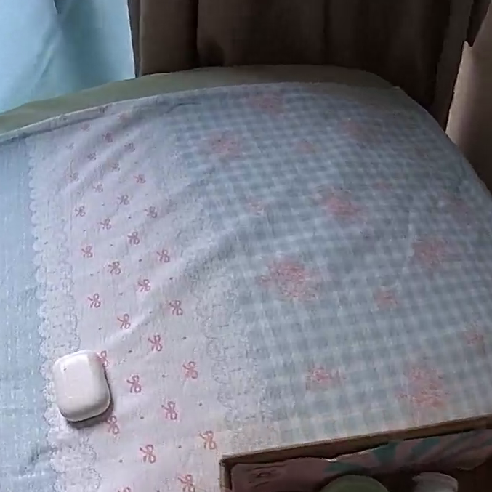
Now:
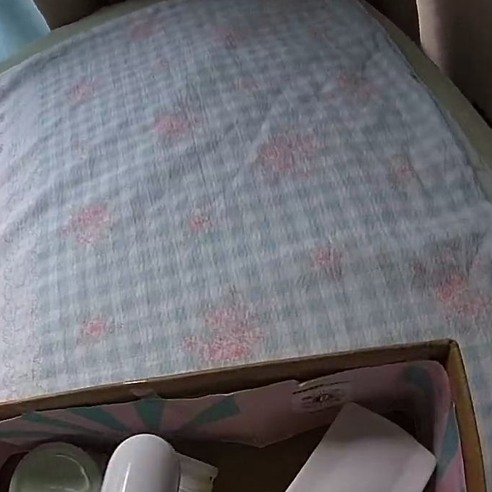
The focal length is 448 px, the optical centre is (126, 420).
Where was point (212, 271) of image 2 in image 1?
[407, 339]
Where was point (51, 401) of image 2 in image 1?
[422, 431]
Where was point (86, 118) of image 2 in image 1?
[244, 175]
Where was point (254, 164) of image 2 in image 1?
[413, 258]
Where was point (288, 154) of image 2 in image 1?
[433, 254]
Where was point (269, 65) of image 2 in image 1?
[398, 173]
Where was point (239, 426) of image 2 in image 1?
[482, 452]
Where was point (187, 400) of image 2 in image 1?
out of view
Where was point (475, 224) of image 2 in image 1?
out of view
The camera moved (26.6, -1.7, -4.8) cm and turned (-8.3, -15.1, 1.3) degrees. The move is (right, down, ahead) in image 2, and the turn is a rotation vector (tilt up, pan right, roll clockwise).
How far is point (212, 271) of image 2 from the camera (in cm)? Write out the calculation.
Match in image 1: (407, 339)
Lens distortion: too large to triangulate
Depth by eye ~ 29.6 cm
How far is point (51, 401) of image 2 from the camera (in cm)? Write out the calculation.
Match in image 1: (422, 431)
Lens distortion: too large to triangulate
Depth by eye ~ 21.8 cm
